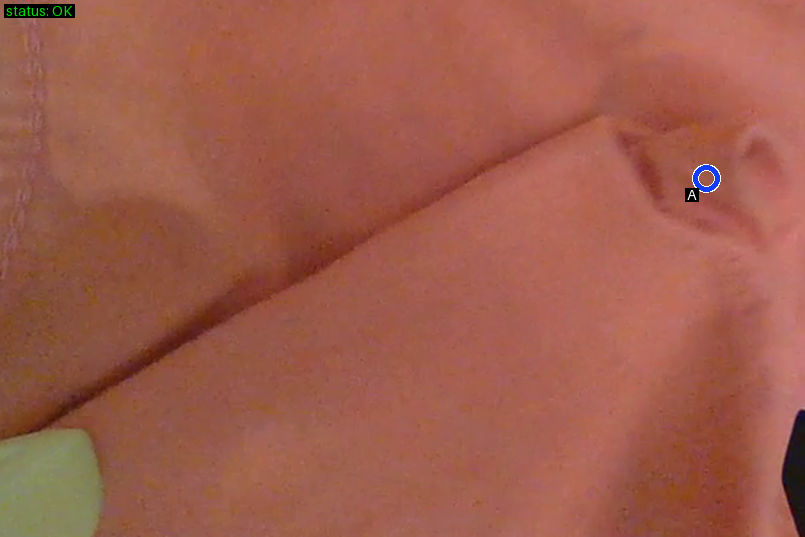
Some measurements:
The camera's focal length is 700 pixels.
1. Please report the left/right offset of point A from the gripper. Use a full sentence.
Seen from the wrist camera, point A is offset from the fingertips by 5.6 centimetres to the right.
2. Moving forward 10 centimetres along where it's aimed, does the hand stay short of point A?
No.
